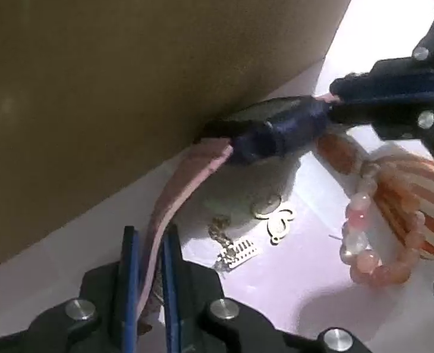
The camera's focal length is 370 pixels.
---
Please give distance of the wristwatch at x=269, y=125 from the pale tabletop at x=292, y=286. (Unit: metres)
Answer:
0.063 m
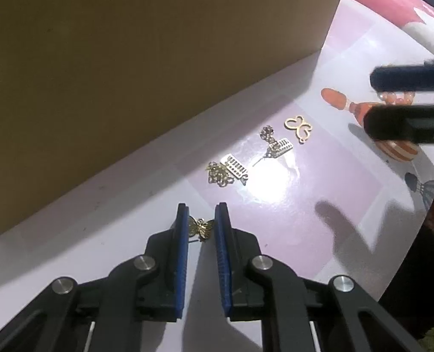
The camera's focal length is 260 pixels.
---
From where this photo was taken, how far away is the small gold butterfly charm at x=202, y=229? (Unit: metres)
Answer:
0.128 m
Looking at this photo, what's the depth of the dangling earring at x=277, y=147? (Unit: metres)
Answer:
0.154 m
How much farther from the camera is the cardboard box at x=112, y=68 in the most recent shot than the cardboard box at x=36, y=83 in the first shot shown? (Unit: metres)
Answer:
0.021 m
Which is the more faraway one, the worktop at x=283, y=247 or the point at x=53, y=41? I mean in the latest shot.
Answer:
The worktop at x=283, y=247
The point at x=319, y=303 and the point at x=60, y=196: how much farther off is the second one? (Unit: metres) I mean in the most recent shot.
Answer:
0.057 m
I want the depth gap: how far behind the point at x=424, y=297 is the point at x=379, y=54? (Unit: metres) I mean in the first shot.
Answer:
0.071 m
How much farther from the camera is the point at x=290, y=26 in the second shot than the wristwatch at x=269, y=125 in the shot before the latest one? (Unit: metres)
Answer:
0.026 m
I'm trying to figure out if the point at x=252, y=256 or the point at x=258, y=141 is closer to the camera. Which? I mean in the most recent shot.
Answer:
The point at x=252, y=256
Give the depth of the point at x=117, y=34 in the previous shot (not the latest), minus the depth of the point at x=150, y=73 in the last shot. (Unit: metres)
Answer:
-0.031 m
